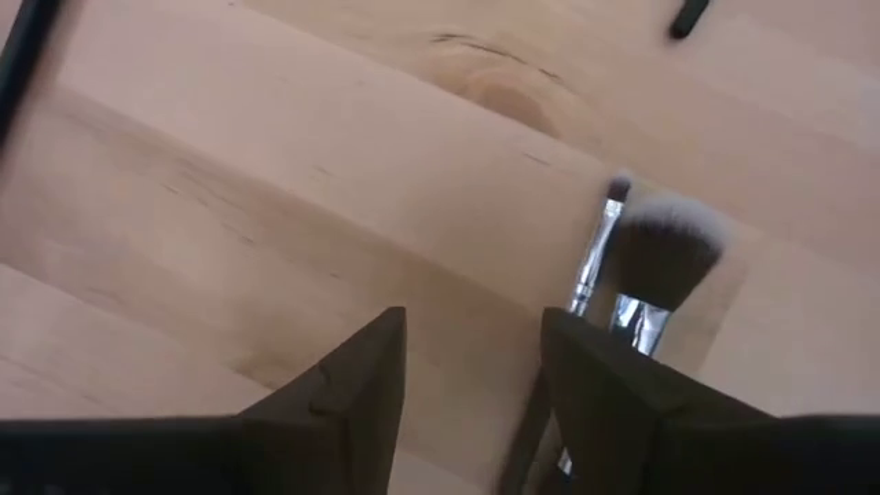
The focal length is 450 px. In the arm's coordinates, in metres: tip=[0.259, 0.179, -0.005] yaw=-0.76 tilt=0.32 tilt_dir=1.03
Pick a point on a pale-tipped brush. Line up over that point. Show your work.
Pale-tipped brush: at (657, 260)
Where the gripper would land: (478, 317)
Gap right in the image ≈ 0.044 m
Gap up in the image ≈ 0.017 m
Image right, in the arm's axes = (cos(yaw), sin(yaw)) = (cos(-0.76), sin(-0.76)) = (0.725, -0.689)
Image up, in the arm's axes = (-sin(yaw), cos(yaw)) = (0.689, 0.725)
Move = gap right * image right + gap up * image up = 0.044 * (0.725, -0.689) + 0.017 * (0.689, 0.725) = (0.044, -0.018) m
Goal = tip + move = (0.259, 0.179) + (0.044, -0.018) = (0.303, 0.161) m
Distance to move = sqrt(0.044^2 + (-0.018)^2) = 0.048 m
Lined up already (within 0.02 m)? 0.048 >= 0.02, so no
